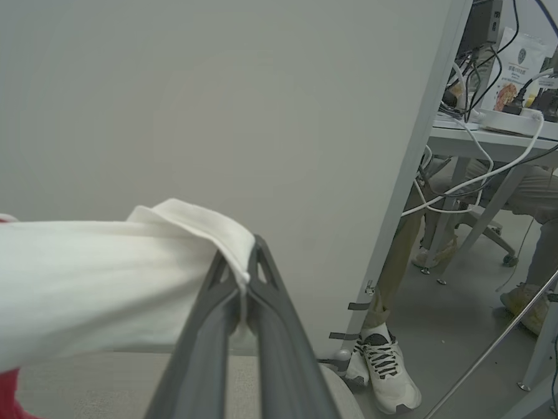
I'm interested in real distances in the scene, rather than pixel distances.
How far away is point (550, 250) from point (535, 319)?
29.5 cm

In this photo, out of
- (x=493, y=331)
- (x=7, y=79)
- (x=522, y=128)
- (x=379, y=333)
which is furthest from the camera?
(x=493, y=331)

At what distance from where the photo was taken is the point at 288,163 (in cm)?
53.7

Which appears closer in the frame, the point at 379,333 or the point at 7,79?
the point at 7,79

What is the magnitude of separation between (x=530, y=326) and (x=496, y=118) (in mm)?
1024

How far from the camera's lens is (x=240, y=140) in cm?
51.4

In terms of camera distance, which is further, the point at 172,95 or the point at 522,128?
the point at 522,128

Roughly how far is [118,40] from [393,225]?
0.568m

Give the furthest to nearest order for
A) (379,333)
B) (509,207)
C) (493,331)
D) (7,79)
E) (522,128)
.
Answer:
(509,207)
(493,331)
(379,333)
(522,128)
(7,79)

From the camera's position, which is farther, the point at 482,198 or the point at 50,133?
the point at 482,198

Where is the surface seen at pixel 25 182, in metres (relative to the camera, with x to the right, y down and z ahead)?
(-0.481, -0.053, 0.511)

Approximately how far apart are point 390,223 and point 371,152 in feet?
0.488

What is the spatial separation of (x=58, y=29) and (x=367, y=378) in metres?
1.041

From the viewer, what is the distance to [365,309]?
2.294ft

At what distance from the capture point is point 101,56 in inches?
17.34

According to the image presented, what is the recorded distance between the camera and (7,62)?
16.82 inches

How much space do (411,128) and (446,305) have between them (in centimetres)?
113.0

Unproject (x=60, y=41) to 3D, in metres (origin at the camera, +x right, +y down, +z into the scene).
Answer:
(-0.336, -0.263, 0.425)

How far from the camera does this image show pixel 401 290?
1436 millimetres

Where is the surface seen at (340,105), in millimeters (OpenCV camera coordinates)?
(95, -164, 505)

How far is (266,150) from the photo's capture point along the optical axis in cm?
52.5

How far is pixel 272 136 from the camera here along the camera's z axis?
516 millimetres

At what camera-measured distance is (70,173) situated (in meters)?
0.512
